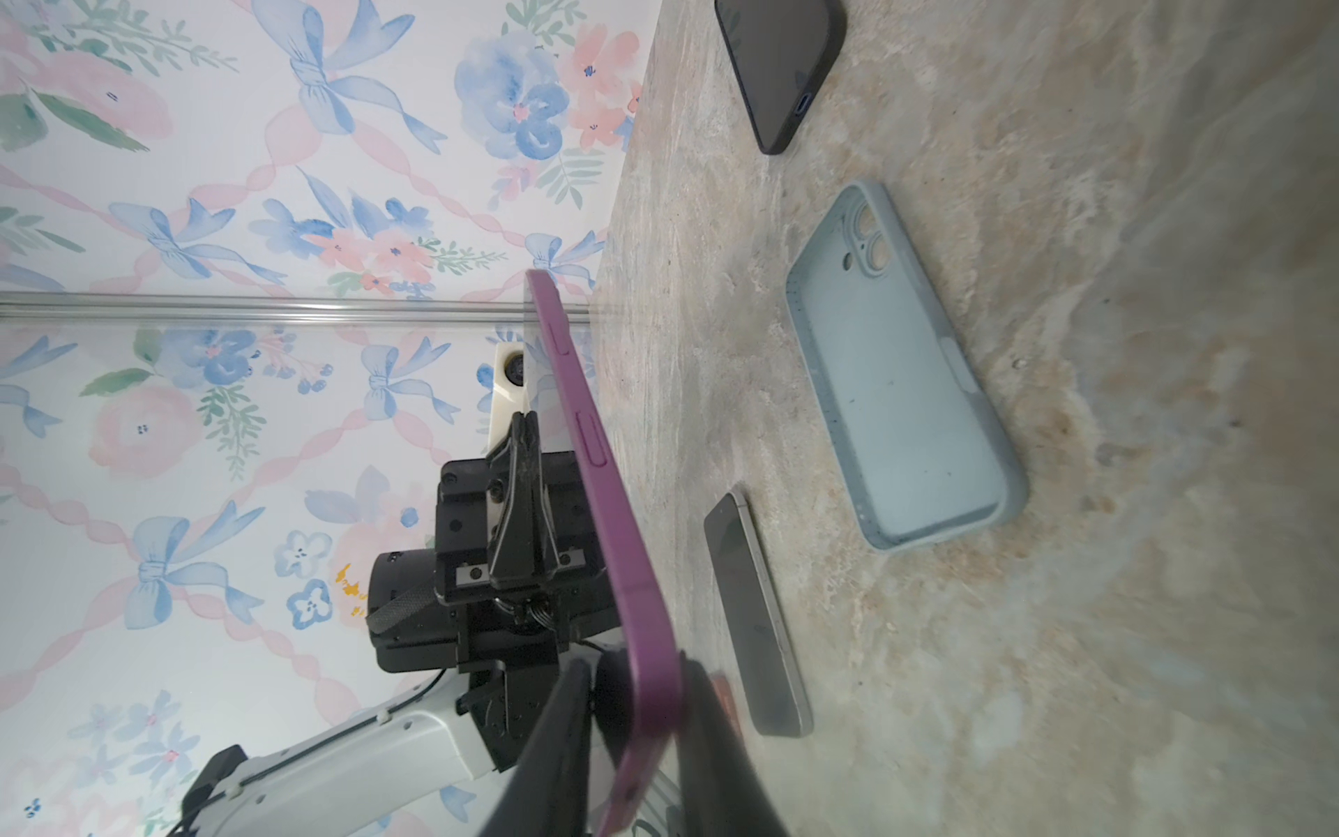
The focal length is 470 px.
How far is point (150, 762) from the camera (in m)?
0.606
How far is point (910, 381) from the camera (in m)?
0.198
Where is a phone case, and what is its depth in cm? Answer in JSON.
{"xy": [932, 472], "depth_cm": 19.2}
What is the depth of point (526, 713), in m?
0.310
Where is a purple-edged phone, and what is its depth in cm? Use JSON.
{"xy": [653, 655], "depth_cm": 7.9}
